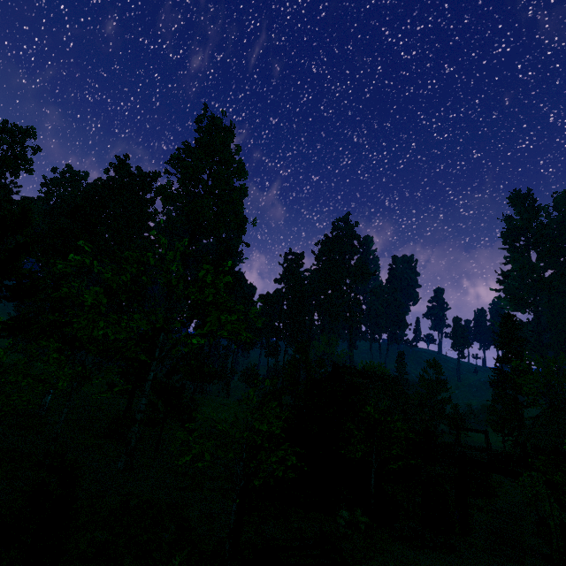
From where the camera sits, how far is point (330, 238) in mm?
76875

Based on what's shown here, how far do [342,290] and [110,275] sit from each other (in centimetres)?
6327

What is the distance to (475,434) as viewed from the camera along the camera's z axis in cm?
6303

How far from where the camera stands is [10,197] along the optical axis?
38281mm

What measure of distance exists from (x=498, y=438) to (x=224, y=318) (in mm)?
73274

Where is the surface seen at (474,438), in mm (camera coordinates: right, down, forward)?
(39727, 32204, 58719)

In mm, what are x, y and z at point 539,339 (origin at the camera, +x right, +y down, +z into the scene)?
(70299, 15367, 77438)

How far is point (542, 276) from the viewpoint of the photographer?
74.2 m

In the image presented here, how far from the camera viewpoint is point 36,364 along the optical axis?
3191 cm

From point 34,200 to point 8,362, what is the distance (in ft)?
227

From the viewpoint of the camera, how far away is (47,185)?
177 ft

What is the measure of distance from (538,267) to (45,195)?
120m

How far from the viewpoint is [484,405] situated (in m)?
71.5

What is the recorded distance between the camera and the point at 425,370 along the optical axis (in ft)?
181

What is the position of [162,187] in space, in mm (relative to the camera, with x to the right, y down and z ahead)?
(-20342, -16020, 47688)

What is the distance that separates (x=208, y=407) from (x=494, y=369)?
50.7 m

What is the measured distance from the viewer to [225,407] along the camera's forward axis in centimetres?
4228
